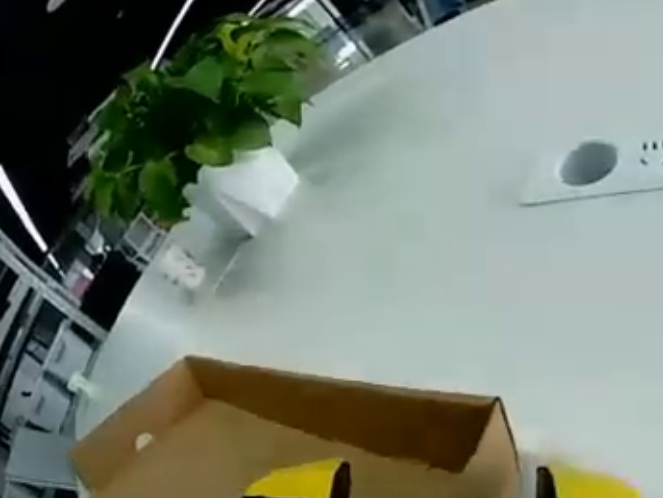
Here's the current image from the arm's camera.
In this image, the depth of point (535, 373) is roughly 158mm.
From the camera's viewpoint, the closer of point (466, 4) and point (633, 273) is point (633, 273).
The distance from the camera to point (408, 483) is 150mm.
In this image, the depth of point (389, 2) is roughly 4609mm.
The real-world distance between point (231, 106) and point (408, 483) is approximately 448mm.
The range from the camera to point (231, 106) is 469mm.
